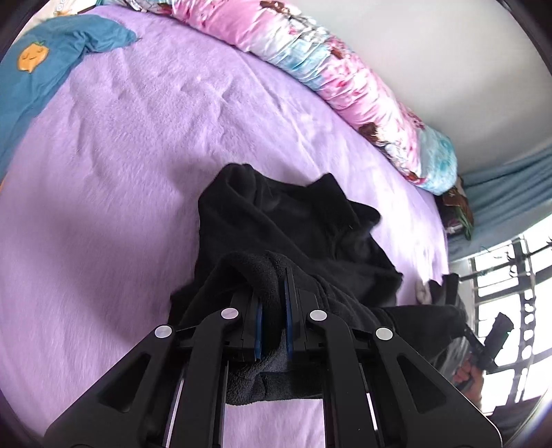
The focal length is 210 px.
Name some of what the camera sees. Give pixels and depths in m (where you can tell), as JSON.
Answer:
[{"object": "black fleece zip jacket", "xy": [297, 221], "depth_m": 0.398}, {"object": "blue pillow", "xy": [41, 69]}]

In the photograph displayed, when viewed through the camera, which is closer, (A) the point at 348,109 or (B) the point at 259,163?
(B) the point at 259,163

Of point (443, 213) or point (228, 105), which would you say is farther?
point (443, 213)

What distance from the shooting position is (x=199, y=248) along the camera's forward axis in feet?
0.893

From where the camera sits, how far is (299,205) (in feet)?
1.359

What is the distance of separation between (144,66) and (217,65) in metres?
0.201

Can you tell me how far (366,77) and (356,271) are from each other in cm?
68.8

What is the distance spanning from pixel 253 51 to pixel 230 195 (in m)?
0.567

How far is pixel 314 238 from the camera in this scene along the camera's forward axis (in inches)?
16.25

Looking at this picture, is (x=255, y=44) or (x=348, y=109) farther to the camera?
(x=348, y=109)

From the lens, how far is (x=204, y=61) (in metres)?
0.417

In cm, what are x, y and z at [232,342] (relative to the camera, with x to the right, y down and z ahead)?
(-1.5, 4.3, 6.8)

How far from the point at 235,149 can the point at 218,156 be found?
0.044 meters

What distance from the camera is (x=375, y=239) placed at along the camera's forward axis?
565 millimetres

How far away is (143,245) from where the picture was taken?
0.245m

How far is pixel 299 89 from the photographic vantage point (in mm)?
622

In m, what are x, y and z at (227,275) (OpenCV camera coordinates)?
(-0.026, 0.028, 0.117)

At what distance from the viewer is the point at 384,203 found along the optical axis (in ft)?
2.231
